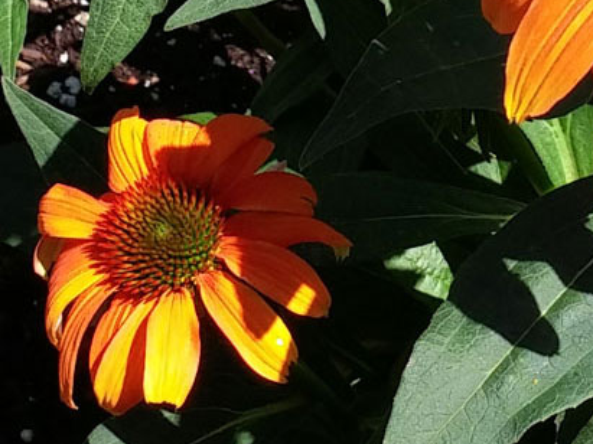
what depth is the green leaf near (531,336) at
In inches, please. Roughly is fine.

I'd estimate 15 inches.

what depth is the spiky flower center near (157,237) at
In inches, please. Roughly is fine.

I'd estimate 16 inches.

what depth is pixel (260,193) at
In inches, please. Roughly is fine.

I'd estimate 16 inches.

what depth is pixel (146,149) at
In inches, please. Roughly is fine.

I'd estimate 17 inches.

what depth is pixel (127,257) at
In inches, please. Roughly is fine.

I'd estimate 16 inches.

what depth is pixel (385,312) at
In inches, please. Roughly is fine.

I'd estimate 19 inches.

